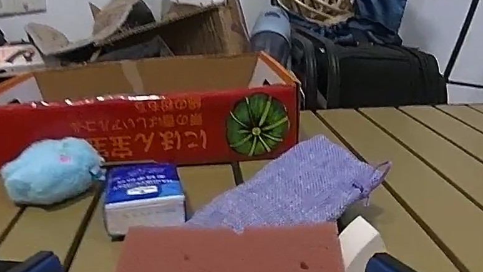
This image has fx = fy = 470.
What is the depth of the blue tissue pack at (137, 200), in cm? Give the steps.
Real size ≈ 5.4 cm
Edge pixels: (103, 203), (186, 198)
Apparent size = √((186 - 103)² + (203 - 198)²) = 83 px
Distance from the camera = focal length · real size / apparent size = 470 · 5.4 / 83 = 30.6 cm
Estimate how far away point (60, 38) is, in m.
0.818
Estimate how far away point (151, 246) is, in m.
0.205
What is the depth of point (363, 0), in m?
0.931
